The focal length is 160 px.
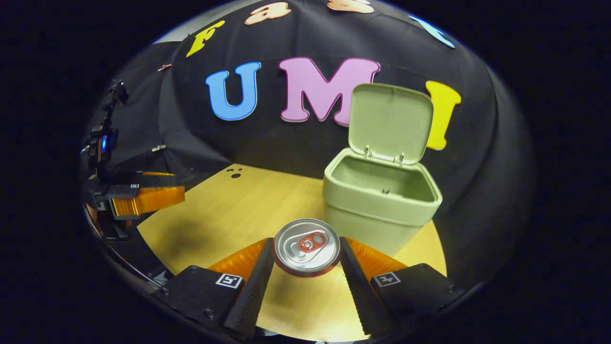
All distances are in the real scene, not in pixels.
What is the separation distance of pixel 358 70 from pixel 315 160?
0.45 m

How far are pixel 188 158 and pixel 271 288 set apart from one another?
3.211 ft

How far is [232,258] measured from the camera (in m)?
0.10

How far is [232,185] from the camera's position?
2.316 feet

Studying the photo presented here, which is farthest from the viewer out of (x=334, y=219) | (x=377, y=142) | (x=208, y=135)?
(x=208, y=135)

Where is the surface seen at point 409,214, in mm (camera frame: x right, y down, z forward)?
(136, 55, 163)

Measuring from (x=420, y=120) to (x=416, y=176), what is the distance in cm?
14.2

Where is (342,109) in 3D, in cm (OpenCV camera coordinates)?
(12.7, -26.2, 46.6)

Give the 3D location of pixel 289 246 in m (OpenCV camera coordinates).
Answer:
(-0.014, 0.067, 0.119)

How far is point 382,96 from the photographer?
255 millimetres

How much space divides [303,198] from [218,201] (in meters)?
0.37

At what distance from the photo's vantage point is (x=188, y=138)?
29.20 inches

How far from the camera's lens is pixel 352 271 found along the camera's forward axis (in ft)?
0.29

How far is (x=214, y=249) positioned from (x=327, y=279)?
0.33 m

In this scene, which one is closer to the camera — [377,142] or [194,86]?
[377,142]

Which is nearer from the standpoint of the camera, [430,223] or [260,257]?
[260,257]

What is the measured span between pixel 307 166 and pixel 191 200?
0.59 meters

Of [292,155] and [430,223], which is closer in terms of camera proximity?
[430,223]

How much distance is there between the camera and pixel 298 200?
0.61m

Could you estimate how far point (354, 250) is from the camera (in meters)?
0.12

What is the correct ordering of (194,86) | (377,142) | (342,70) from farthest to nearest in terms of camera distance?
(194,86) > (342,70) > (377,142)

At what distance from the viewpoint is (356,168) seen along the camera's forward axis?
0.39 metres

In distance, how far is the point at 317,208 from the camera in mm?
561
